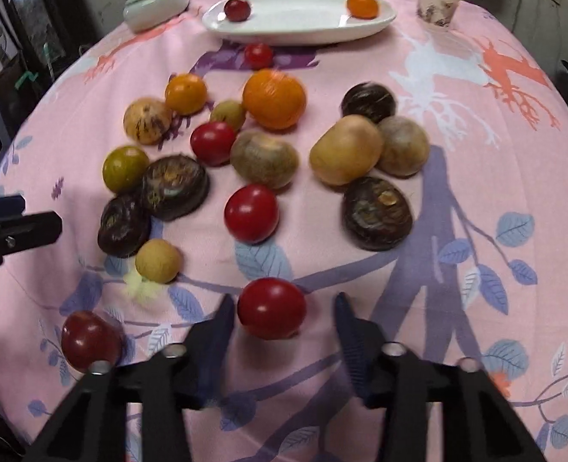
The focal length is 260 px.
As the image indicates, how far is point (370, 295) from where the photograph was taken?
5.27 inches

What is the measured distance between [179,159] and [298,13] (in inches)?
12.04

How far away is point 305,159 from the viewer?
0.174 m

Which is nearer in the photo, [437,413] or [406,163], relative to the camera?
[437,413]

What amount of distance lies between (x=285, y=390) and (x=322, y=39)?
0.291 metres

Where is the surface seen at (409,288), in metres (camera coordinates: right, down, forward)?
(0.069, 0.032, 0.132)

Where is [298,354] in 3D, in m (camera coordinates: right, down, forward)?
(0.007, 0.063, 0.124)

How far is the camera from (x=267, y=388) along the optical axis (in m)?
0.117

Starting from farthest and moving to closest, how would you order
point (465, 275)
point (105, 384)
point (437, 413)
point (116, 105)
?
point (116, 105) → point (465, 275) → point (437, 413) → point (105, 384)

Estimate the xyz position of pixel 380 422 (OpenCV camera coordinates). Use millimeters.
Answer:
(49, 98, 102)

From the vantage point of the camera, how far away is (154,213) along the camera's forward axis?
154 mm

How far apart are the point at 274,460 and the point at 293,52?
338mm

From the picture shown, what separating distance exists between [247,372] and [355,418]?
61mm

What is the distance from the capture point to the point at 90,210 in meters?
0.179

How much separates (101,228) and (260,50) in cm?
20.7

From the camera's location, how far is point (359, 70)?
0.214 metres

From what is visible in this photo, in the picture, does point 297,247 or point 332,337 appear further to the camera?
point 297,247

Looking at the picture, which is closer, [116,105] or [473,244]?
[473,244]

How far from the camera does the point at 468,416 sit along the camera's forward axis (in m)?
0.043

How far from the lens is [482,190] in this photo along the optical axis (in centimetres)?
14.9

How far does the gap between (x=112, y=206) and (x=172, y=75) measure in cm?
18.5

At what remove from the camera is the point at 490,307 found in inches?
4.68

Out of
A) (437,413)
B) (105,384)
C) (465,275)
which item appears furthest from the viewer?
(465,275)
